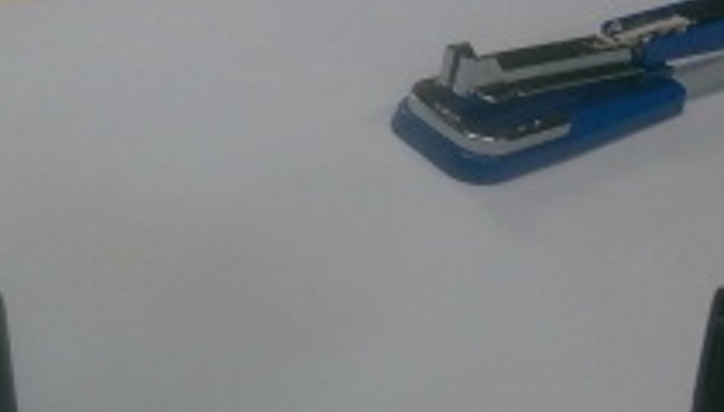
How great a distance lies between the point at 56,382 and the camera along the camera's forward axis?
186 millimetres

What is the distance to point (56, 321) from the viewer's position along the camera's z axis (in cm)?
20.4

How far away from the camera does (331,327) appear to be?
216 millimetres

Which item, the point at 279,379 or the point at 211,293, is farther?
the point at 211,293

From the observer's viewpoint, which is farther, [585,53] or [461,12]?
[461,12]

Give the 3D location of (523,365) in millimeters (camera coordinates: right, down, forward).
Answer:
(45, 46, 215)

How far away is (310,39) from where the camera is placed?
376 millimetres

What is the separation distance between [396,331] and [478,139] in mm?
95

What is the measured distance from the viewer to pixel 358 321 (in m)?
0.221

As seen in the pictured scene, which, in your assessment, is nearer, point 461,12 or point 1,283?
point 1,283

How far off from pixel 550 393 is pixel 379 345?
0.048m

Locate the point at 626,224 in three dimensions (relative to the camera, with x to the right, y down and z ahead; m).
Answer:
(0.093, 0.007, 0.279)

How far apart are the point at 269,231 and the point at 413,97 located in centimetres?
9.1

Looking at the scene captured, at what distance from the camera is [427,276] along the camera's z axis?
0.241 metres

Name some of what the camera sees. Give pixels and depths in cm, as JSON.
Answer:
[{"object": "stapler", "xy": [557, 104], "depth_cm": 31.5}]

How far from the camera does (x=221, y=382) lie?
0.194 m

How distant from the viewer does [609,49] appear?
329 millimetres

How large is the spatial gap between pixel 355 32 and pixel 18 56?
0.536 ft
